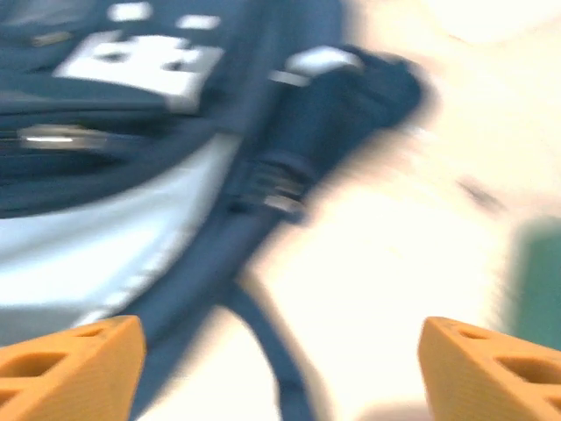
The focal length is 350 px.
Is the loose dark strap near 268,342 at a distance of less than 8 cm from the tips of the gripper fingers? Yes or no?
No.
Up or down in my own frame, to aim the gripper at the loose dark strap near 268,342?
Down.
